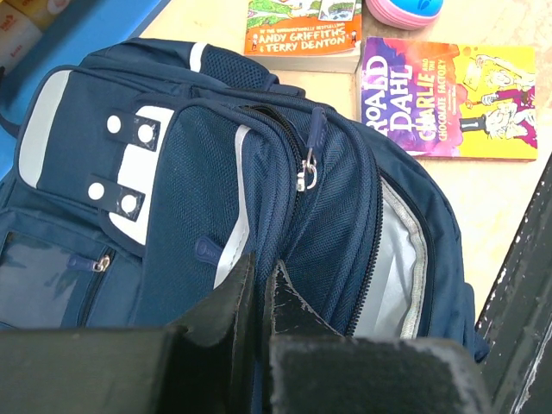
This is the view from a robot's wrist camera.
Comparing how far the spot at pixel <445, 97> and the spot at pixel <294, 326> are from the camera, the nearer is the spot at pixel <294, 326>.
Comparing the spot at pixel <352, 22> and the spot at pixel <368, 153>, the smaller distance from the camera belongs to the spot at pixel <368, 153>.
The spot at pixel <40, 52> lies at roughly 394 mm from the camera.
